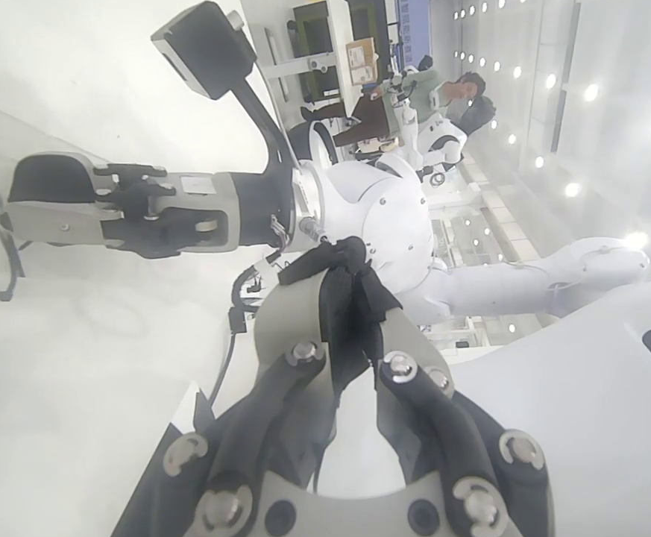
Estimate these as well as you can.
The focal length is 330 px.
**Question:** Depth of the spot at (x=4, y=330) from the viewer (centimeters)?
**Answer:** About 23.2 cm.

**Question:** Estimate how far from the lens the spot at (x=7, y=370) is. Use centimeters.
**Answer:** About 23.0 cm.

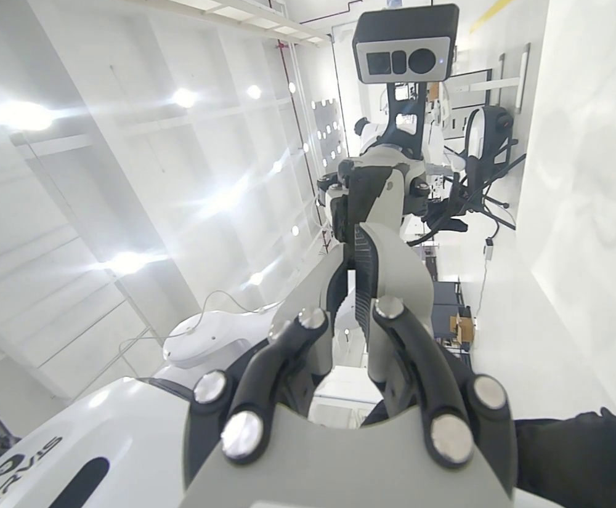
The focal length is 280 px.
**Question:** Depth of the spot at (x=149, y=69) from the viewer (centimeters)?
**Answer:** About 474.7 cm.

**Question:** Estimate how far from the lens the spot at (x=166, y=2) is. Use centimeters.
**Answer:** About 482.2 cm.

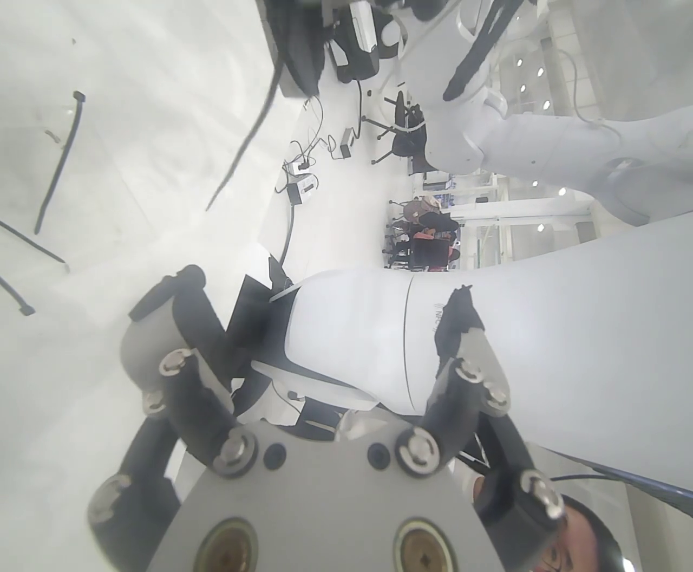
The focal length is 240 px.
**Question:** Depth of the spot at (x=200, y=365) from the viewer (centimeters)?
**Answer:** About 8.0 cm.

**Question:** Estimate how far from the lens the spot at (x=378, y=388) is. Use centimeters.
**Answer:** About 32.0 cm.

